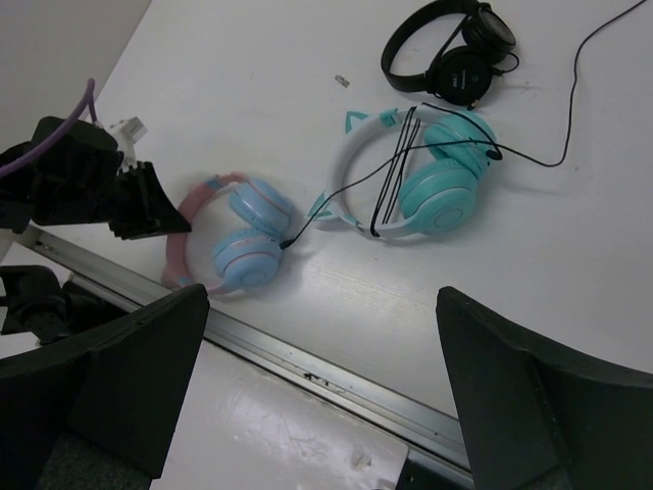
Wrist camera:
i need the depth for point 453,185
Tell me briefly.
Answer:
Measured from the camera, point 453,185 is 0.418 meters away.
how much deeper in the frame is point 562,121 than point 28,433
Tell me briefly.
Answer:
The distance from the camera to point 562,121 exceeds that to point 28,433 by 0.405 meters.
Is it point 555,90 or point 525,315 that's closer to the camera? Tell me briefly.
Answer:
For point 555,90 versus point 525,315, closer to the camera is point 525,315.
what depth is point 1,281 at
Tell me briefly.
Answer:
The camera sees point 1,281 at a depth of 0.484 meters.
